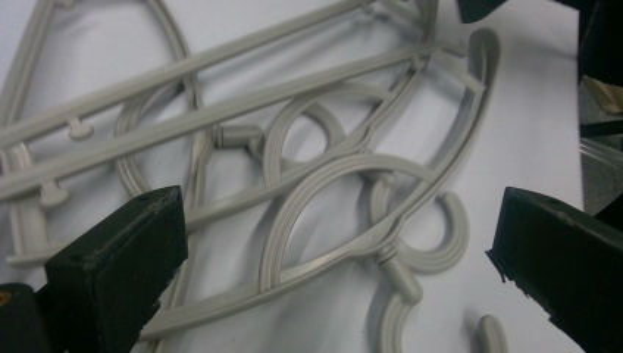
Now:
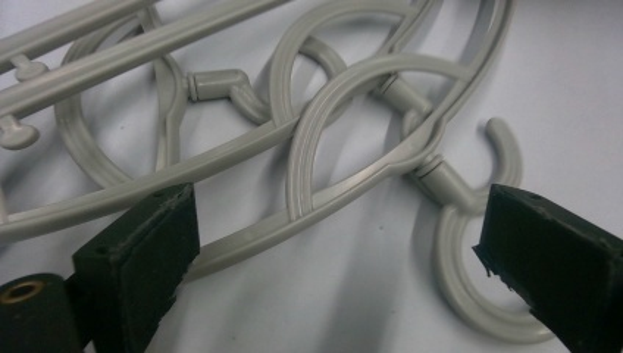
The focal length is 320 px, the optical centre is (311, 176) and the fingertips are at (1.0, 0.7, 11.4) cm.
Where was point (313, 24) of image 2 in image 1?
[310, 101]
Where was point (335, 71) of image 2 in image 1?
[330, 132]
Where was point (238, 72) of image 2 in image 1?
[256, 128]
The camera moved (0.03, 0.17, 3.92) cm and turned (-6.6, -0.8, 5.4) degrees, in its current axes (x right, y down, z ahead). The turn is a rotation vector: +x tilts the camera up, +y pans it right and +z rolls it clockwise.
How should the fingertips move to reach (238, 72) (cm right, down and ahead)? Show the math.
Match in image 1: (256, 128)
Lens distortion: small
With the camera's turn undone = (256, 128) rotated by (6.6, 0.8, -5.4) degrees = (253, 95)
Disparity in y = 95 − 72 = 23 px
Pixels from centre = 95 − 176 = -81 px
Depth = (focal length × move down − pixels from centre × move ahead) ÷ disparity = (320 × 0.17 − (-81) × 3.92) ÷ 23 = (54.4 − (-317.52)) ÷ 23 = 371.92 ÷ 23 = 16.2 cm
Right of the camera = (x − centre x) × depth ÷ focal length = (238 − 311) × 16.2 ÷ 320 = -3.7 cm
Down from the camera = (y − centre y) × depth ÷ focal length = (72 − 176) × 16.2 ÷ 320 = -5.3 cm
From the fingertips = (right, down, depth) − fingertips = (-3.7, -5.3, 16.2) − (1.0, 0.7, 11.4) = (-4.7, -6.0, 4.8) cm
Would the fingertips close on that exact spot? no
